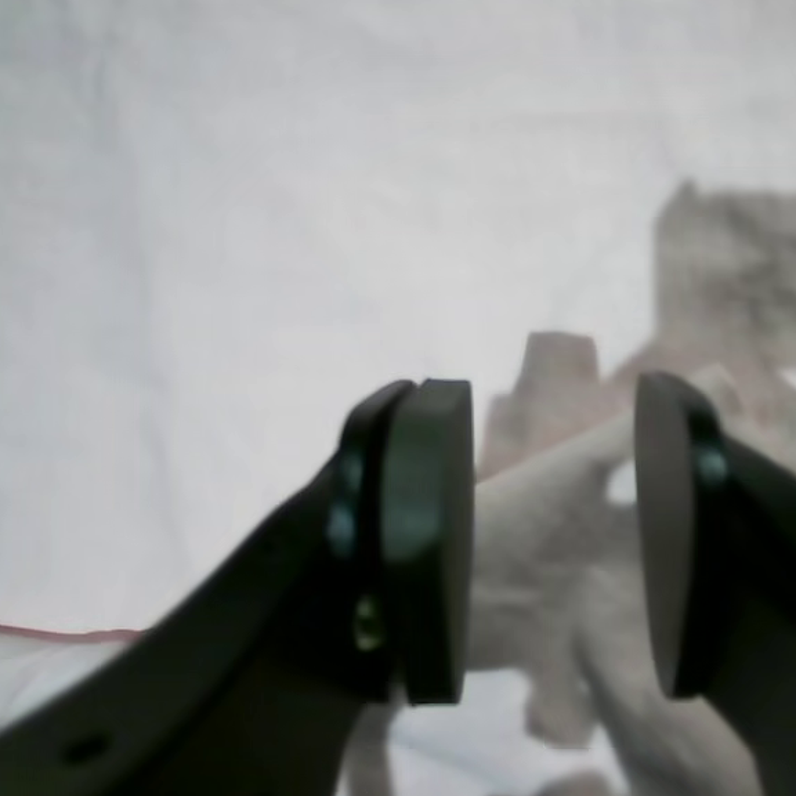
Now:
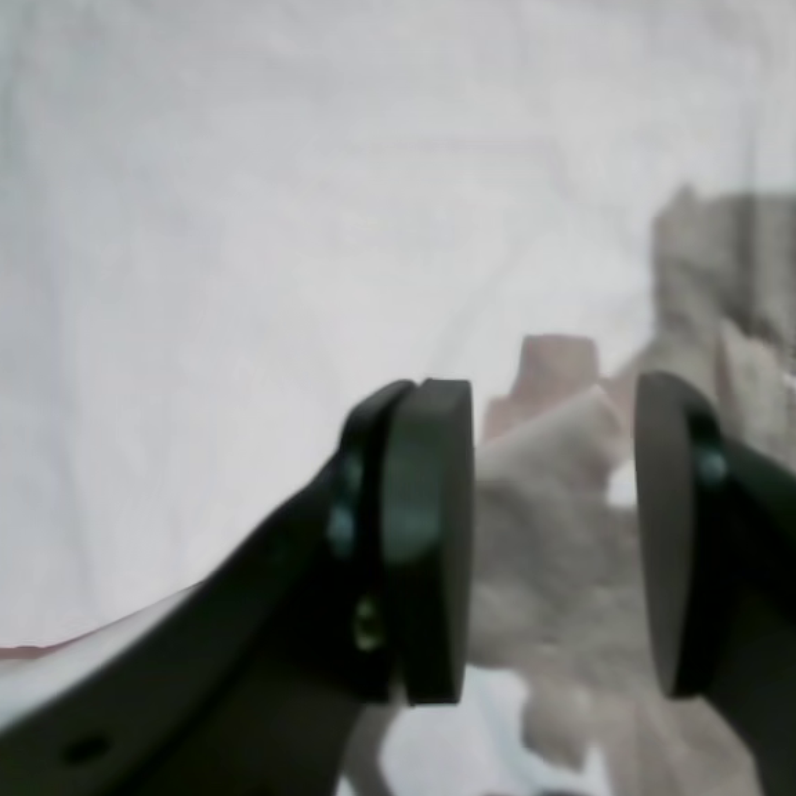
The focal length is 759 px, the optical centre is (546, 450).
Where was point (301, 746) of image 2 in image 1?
on the gripper
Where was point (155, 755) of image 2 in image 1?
on the gripper
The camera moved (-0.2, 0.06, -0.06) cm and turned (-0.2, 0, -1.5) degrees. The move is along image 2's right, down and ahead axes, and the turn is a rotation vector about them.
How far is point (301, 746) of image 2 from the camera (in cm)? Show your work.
In image 1: it moves with the camera, so can't triangulate
Depth by eye ≈ 7.8 cm
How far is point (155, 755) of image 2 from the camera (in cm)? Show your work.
In image 1: it moves with the camera, so can't triangulate
Depth by eye ≈ 5.5 cm
